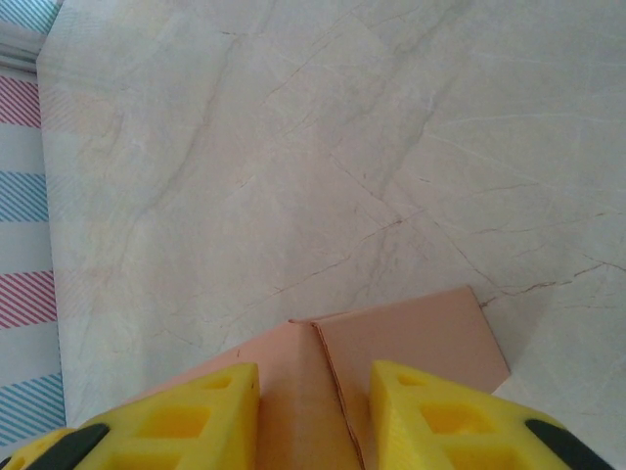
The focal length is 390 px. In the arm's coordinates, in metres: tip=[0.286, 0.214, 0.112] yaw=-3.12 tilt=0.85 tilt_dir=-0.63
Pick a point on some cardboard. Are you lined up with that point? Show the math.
Cardboard: pixel (314, 361)
Going straight down, the gripper lands at: (314, 381)
Error right in the picture ≈ 0.001 m
Error up in the picture ≈ 0.006 m
Picture right, in the arm's axes = (cos(yaw), sin(yaw)) = (cos(-3.12), sin(-3.12)) = (-1.000, -0.022)
Picture up, in the arm's axes = (-sin(yaw), cos(yaw)) = (0.022, -1.000)
Move = error right × picture right + error up × picture up = 0.001 × (-1.000, -0.022) + 0.006 × (0.022, -1.000) = (-0.001, -0.006) m
New position = tip + move = (0.286, 0.214) + (-0.001, -0.006) = (0.285, 0.208) m
Distance to move = √((-0.001)² + (-0.006)²) = 0.006 m
Lined up (within 0.02 m)? 0.006 < 0.02, so yes
